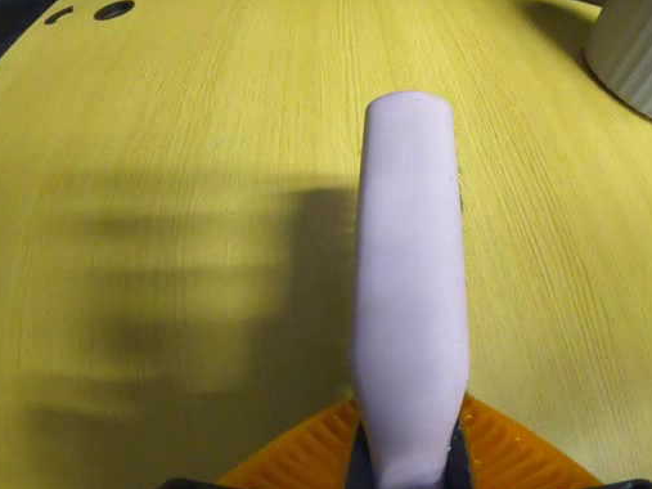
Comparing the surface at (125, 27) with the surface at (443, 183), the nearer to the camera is the surface at (443, 183).
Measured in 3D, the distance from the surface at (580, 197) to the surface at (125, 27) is 45.1 centimetres.
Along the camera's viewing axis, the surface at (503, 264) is 22.6 centimetres out.
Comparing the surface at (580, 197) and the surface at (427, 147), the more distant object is the surface at (580, 197).
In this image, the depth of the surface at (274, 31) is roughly 32.1 centimetres.
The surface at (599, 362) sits 19.6 centimetres from the camera.
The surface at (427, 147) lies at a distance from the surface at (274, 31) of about 28.0 centimetres.
